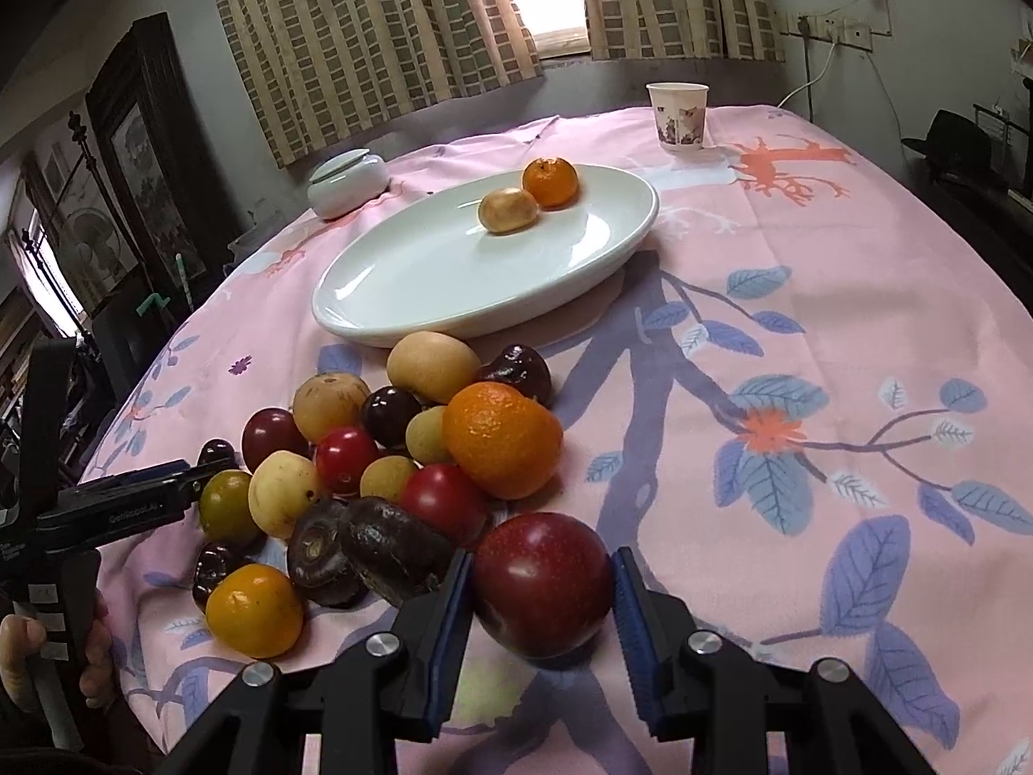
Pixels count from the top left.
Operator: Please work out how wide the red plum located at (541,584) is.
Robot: About 3.8cm.
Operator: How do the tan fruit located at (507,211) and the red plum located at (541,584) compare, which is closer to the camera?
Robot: The red plum.
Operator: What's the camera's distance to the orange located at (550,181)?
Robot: About 30.7cm.
